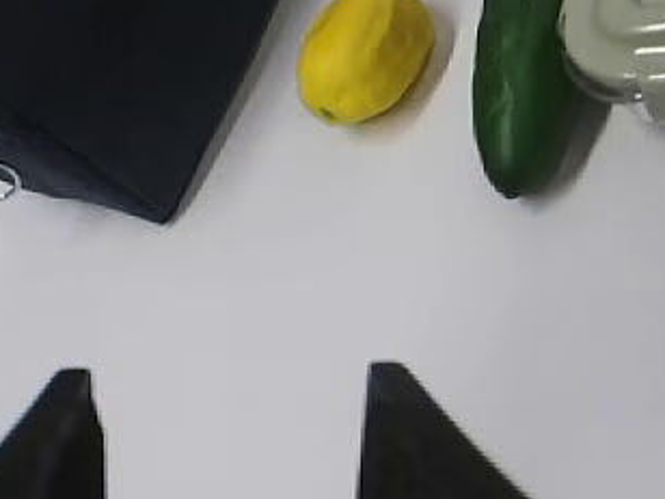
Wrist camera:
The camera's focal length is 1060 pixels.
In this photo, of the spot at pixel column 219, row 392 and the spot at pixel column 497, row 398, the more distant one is the spot at pixel column 219, row 392.
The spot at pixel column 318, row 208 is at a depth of 0.452 meters.
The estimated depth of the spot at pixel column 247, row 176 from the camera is 0.480 meters.
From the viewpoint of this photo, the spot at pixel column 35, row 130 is 0.426 meters away.
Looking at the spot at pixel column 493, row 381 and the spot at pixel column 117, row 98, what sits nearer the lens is the spot at pixel column 493, row 381.
